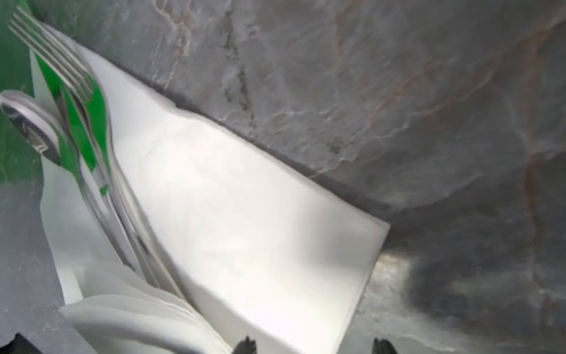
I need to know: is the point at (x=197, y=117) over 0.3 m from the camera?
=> No
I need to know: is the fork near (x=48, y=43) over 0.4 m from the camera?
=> No
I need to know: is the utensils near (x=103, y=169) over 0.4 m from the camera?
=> No
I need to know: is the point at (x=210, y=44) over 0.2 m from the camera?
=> No
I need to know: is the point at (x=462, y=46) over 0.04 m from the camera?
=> Yes
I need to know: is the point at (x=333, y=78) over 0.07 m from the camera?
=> Yes
